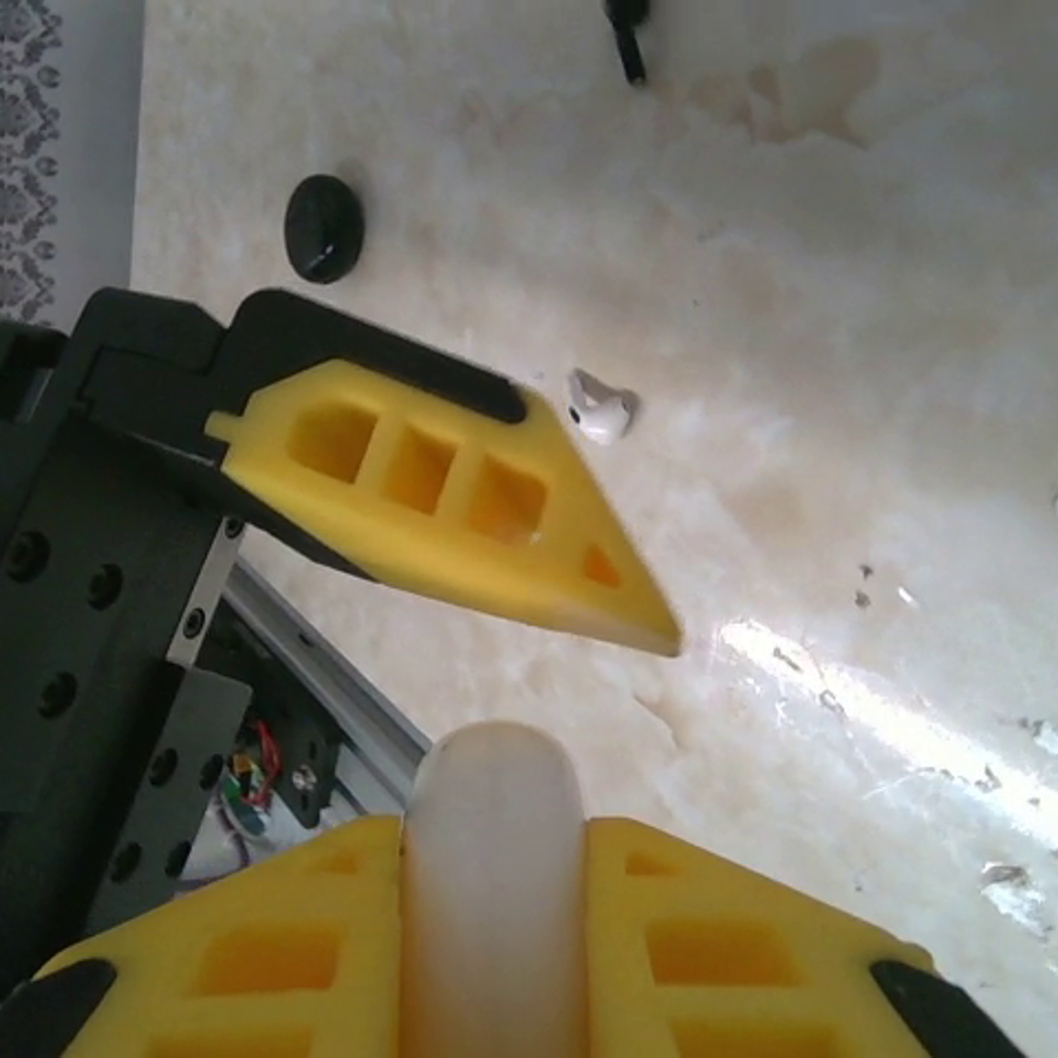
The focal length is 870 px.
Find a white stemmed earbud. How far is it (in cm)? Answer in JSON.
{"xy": [602, 408], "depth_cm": 28.9}
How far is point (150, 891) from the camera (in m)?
0.15
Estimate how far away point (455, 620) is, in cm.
37.6
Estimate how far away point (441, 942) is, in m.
0.07
